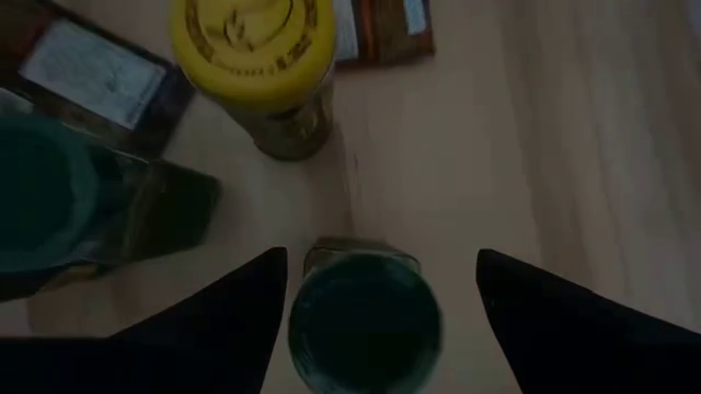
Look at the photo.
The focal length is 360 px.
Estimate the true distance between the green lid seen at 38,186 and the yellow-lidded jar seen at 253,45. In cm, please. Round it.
It's about 7 cm.
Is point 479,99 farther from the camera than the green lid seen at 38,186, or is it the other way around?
point 479,99
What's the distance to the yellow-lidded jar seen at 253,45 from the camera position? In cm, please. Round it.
About 10 cm from the camera.
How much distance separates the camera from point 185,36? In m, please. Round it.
Estimated at 0.10 m.
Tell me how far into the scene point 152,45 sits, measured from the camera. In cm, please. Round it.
Close to 21 cm.
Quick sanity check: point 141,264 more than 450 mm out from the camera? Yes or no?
No.
